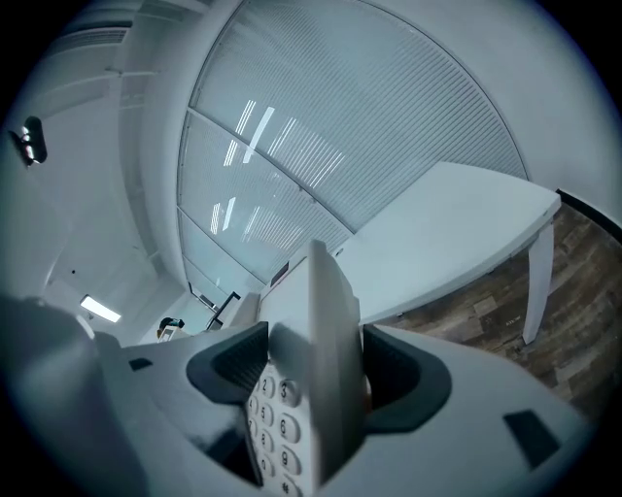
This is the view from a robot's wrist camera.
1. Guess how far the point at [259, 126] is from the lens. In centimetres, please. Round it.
67 cm.
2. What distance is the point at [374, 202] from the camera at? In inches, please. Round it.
29 in.
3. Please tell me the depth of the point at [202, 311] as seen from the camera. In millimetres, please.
3299 mm.
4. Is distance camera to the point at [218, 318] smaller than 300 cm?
Yep.
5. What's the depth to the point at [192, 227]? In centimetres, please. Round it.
143 cm.
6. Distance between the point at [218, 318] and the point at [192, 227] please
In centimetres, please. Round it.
112 cm.
